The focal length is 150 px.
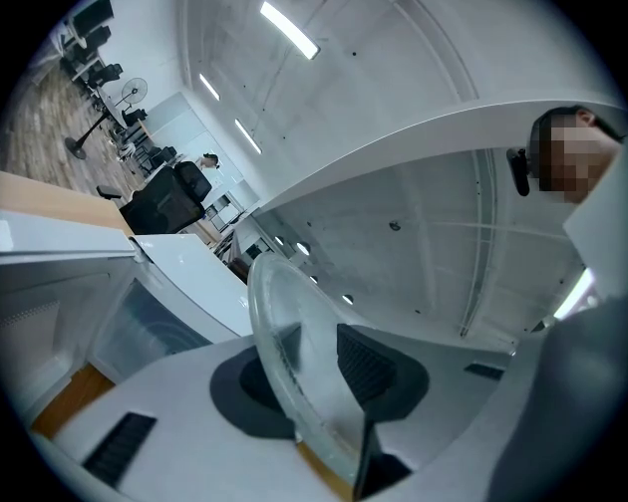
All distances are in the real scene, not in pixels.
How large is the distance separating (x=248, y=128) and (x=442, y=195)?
14.551 ft

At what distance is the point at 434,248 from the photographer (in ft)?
6.705

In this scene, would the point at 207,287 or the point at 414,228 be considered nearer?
the point at 207,287

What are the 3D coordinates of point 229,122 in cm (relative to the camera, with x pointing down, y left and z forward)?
(-349.2, 227.8, 301.1)

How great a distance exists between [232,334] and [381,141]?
120.2cm

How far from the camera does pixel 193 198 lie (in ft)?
3.034

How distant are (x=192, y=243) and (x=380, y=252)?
3.133 metres

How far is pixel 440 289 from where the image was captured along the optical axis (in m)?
2.374

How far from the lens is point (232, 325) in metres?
0.162

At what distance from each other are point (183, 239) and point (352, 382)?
338 mm

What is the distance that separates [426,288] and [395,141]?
2972 mm

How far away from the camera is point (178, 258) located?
16.6 cm

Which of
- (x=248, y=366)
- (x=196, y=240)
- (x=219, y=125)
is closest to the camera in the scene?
(x=248, y=366)

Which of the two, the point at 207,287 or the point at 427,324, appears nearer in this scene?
the point at 207,287

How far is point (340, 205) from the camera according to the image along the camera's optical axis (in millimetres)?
2893

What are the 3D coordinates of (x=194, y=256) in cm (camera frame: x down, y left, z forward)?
(1.0, 21.4, 23.0)

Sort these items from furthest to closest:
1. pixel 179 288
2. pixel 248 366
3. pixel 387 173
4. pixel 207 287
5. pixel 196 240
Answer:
pixel 387 173
pixel 196 240
pixel 207 287
pixel 179 288
pixel 248 366

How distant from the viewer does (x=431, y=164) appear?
4.575 ft

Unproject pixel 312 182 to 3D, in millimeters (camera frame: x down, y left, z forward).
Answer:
(-842, 19, 1755)

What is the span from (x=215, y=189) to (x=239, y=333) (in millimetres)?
4550

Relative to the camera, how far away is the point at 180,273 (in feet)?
0.478

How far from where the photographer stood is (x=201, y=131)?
2813 millimetres
